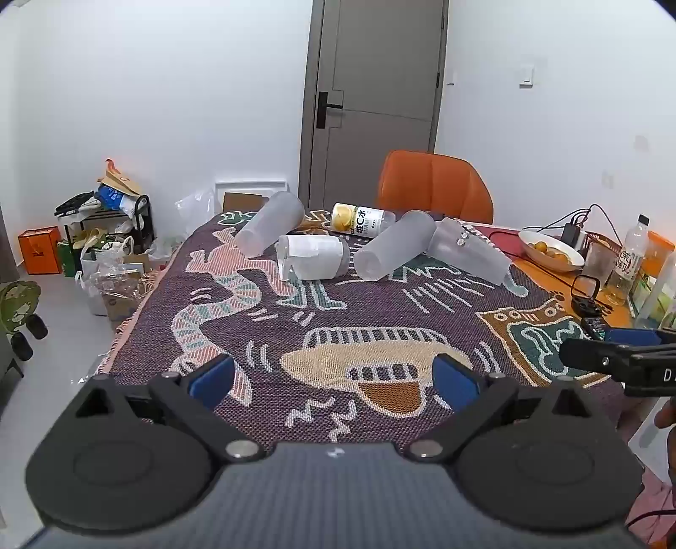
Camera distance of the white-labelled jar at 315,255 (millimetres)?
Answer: Approx. 432 millimetres
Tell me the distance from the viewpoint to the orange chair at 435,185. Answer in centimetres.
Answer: Approx. 103 centimetres
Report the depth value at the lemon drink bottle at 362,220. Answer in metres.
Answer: Approx. 0.59 metres
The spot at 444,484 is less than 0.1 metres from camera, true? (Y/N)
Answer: Y
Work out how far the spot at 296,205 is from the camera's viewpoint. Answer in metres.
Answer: Approx. 0.58 metres
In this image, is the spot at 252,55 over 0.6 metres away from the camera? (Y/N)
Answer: Y
